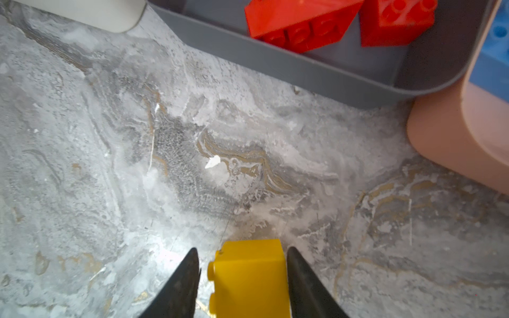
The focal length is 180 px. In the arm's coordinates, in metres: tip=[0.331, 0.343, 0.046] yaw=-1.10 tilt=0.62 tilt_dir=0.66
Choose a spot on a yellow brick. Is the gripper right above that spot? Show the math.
Yellow brick: pixel (249, 277)
Going straight down, the gripper lands at: (239, 257)
Error right in the picture ≈ 0.006 m
Error up in the picture ≈ -0.009 m
Picture right, in the arm's axes = (cos(yaw), sin(yaw)) = (cos(-1.10), sin(-1.10)) = (0.454, -0.891)
Picture up, in the arm's axes = (-sin(yaw), cos(yaw)) = (0.891, 0.454)
Move = error right · picture right + error up · picture up = 0.006 · (0.454, -0.891) + (-0.009) · (0.891, 0.454) = (-0.005, -0.009) m
New position = tip + move = (0.331, 0.343) + (-0.005, -0.009) = (0.326, 0.334) m
Length of the move = √((-0.005)² + (-0.009)²) = 0.010 m
Lined up (within 0.02 m)? 0.010 < 0.02, so yes
